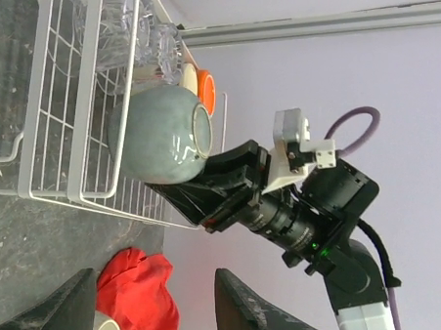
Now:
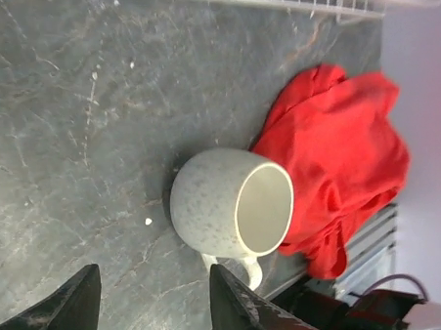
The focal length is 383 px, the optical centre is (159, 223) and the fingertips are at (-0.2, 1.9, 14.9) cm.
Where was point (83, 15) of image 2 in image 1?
[4, 203]
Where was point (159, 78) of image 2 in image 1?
[39, 249]
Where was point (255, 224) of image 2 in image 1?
out of view
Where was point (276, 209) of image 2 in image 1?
out of view
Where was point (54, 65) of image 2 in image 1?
out of view
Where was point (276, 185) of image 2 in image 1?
out of view
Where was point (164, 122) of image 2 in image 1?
[36, 280]
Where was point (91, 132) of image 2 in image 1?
out of view
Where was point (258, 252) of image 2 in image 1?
out of view
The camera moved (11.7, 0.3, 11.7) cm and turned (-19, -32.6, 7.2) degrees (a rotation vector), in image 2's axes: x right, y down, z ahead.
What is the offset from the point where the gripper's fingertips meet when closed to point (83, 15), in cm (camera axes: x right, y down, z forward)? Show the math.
Same point in image 1: (4, 203)
Lens distortion: small
With the camera's turn undone = (4, 203) rotated by (19, 32.6, -7.2) degrees = (220, 77)
Parallax in x = 220 - 83 = 137 px
Pixels from centre = 220 - 159 = 61 px
Depth = (focal length * move right - pixels from centre * move ahead) / parallax = (383 * 11.7 - 61 * 11.7) / 137 = (4481.1 - 713.7) / 137 = 3767.4 / 137 = 27.5 cm
Right of the camera ~ -5.5 cm
Down from the camera ~ -15.2 cm
From the fingertips = (right, down, depth) - fingertips = (-5.5, -15.2, 27.5) - (-0.2, 1.9, 14.9) = (-5.3, -17.1, 12.6) cm
Between the fingers? no
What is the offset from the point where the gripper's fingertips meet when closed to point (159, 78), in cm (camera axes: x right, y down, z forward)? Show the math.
Same point in image 1: (39, 249)
Lens distortion: small
With the camera's turn undone = (39, 249) rotated by (19, 32.6, -7.2) degrees = (260, 118)
Parallax in x = 260 - 159 = 101 px
Pixels from centre = 260 - 159 = 101 px
Depth = (focal length * move right - pixels from centre * move ahead) / parallax = (383 * 11.7 - 101 * 11.7) / 101 = (4481.1 - 1181.7) / 101 = 3299.4 / 101 = 32.7 cm
Right of the camera = (x - centre x) * depth / focal length = (159 - 159) * 32.7 / 383 = 0.0 cm
Down from the camera = (y - centre y) * depth / focal length = (78 - 223) * 32.7 / 383 = -12.4 cm
From the fingertips = (right, down, depth) - fingertips = (0.0, -12.4, 32.7) - (-0.2, 1.9, 14.9) = (0.2, -14.3, 17.8) cm
Between the fingers? no
